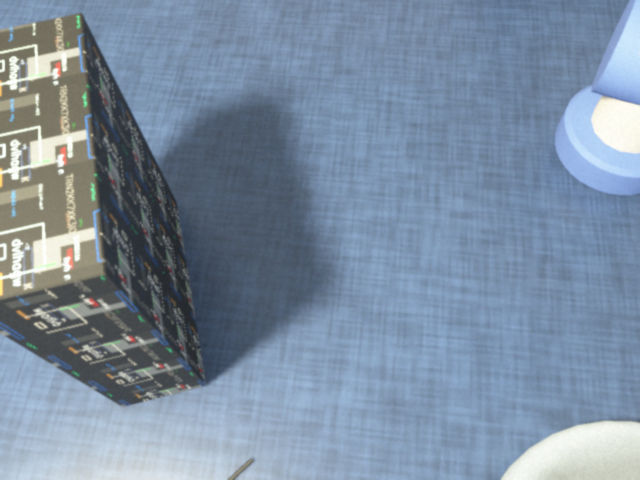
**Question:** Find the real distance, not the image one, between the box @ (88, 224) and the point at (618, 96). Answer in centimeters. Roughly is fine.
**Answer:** roughly 38 cm

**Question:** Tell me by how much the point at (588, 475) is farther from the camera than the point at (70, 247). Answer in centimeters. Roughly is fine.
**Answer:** roughly 13 cm

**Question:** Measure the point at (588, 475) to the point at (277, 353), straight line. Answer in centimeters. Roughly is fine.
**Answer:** roughly 23 cm

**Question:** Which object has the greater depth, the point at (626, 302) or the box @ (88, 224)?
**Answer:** the point at (626, 302)

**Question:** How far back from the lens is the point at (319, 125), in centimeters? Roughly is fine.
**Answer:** roughly 56 cm

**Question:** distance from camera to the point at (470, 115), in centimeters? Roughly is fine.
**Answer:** roughly 55 cm

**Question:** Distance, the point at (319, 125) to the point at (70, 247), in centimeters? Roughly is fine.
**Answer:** roughly 33 cm

